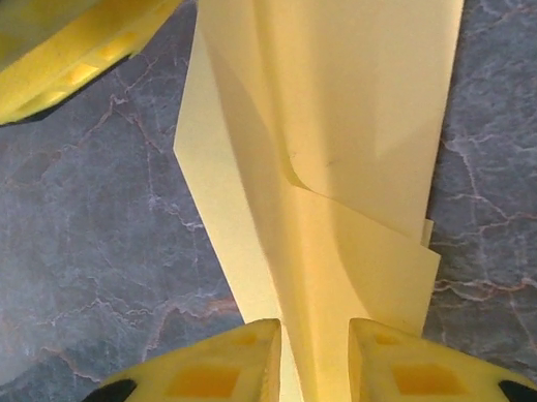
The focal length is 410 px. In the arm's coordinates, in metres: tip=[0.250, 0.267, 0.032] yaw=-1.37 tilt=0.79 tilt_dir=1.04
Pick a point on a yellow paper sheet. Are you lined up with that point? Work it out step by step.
Yellow paper sheet: pixel (308, 128)
Where the gripper would land if lowered straight down: (355, 321)
Error right in the picture ~ -0.011 m
Error up in the picture ~ 0.051 m
Picture right, in the arm's axes = (cos(yaw), sin(yaw)) = (cos(-1.37), sin(-1.37)) = (0.199, -0.980)
Picture up, in the arm's axes = (-sin(yaw), cos(yaw)) = (0.980, 0.199)
Move = error right * picture right + error up * picture up = -0.011 * (0.199, -0.980) + 0.051 * (0.980, 0.199) = (0.048, 0.021) m
New position = tip + move = (0.250, 0.267) + (0.048, 0.021) = (0.298, 0.288) m
Distance to move = sqrt(0.048**2 + 0.021**2) = 0.052 m
Lined up (within 0.02 m)? 0.052 >= 0.02, so no
